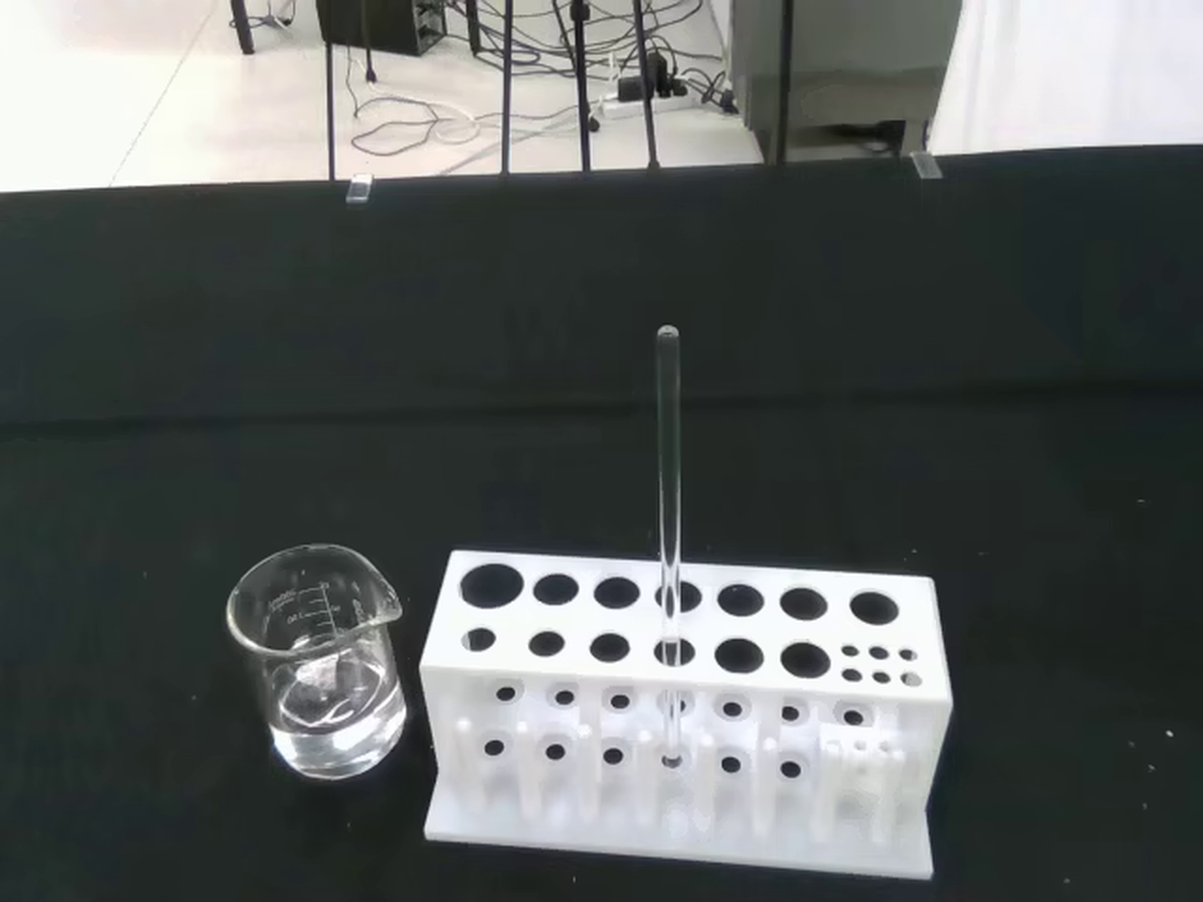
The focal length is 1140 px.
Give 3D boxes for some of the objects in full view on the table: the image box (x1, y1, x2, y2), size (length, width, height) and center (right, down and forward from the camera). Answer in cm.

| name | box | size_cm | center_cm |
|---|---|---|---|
| white test tube rack | [421, 551, 951, 878] | [22.4, 9.8, 8.9] | [3.6, 12.0, 53.1] |
| glass beaker | [227, 545, 406, 780] | [7.1, 6.8, 9.8] | [-13.1, 10.1, 55.1] |

